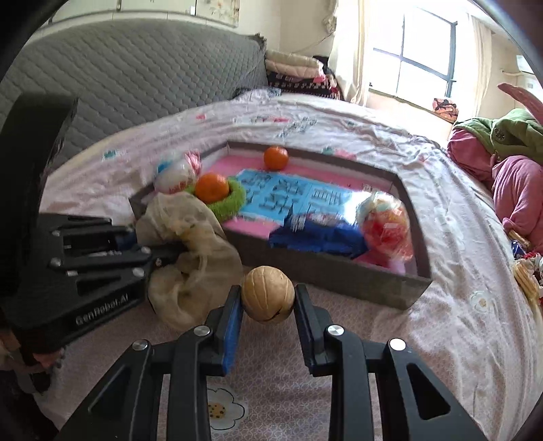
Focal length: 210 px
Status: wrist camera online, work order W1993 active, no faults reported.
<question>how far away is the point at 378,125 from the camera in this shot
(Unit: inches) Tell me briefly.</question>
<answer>About 25 inches.</answer>
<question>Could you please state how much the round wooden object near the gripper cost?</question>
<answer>The photo cannot show its price.</answer>
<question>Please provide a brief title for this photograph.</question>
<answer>Robot Gripper and Tray on a Bed</answer>
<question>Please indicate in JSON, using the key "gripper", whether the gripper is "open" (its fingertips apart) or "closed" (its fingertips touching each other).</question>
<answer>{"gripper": "open"}</answer>
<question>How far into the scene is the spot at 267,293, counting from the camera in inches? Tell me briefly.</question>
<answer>Close to 4 inches.</answer>
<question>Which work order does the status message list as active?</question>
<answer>Work order W1993</answer>
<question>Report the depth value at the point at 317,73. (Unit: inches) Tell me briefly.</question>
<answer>53 inches from the camera.</answer>
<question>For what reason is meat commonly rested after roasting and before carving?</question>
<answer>Resting allows the meat to retain more of its juices when it is carved.</answer>
